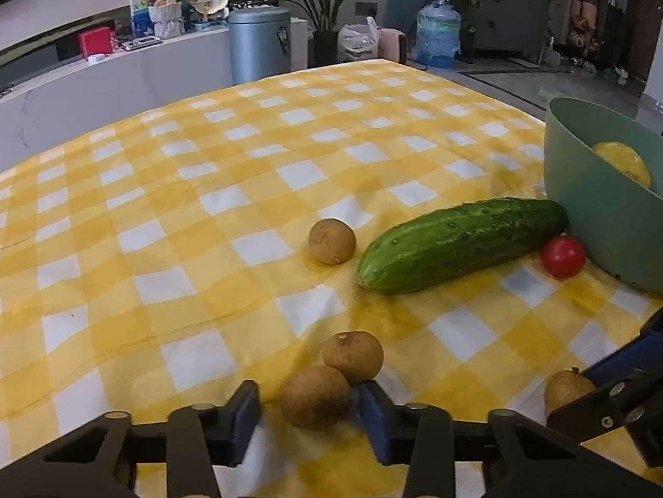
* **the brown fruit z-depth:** 5.7 inches
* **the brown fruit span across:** 1.0 inches
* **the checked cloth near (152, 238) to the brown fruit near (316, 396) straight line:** 6.3 inches
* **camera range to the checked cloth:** 9.4 inches
